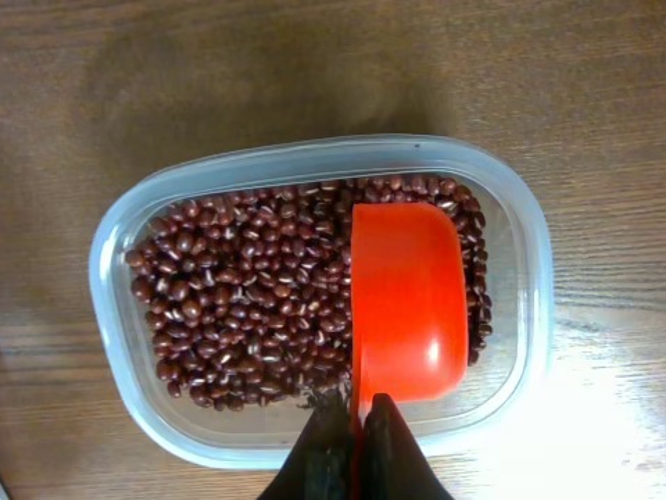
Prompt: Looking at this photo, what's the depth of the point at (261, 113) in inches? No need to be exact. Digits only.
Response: 8

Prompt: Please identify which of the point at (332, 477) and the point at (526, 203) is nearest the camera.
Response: point at (332, 477)

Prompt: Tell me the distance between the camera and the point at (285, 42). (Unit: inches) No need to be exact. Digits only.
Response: 8

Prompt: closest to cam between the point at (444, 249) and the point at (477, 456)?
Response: point at (444, 249)

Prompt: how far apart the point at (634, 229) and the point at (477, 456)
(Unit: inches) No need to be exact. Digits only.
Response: 6

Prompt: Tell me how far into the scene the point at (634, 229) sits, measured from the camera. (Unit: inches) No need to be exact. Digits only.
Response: 8

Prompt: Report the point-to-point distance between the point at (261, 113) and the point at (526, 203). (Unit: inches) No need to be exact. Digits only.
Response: 5

